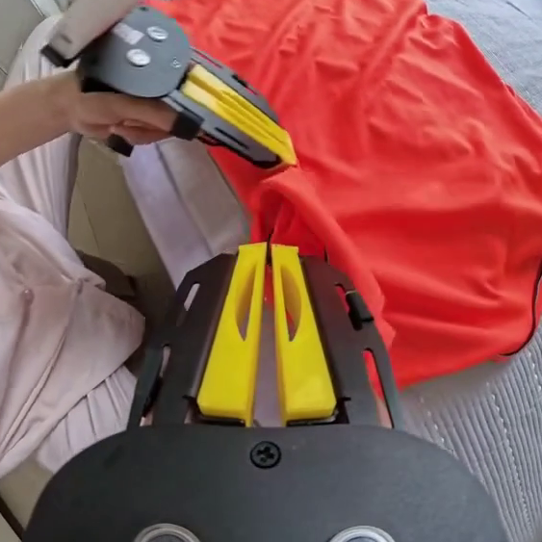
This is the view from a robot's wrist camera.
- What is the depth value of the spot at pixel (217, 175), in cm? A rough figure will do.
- 27 cm.
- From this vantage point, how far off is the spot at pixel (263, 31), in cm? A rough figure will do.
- 28 cm.
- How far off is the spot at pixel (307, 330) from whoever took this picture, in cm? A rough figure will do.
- 8 cm.
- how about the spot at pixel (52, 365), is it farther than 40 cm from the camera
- No.
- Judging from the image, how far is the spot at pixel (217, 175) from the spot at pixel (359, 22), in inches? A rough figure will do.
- 13 in.
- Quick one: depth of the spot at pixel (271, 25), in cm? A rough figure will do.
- 28 cm.
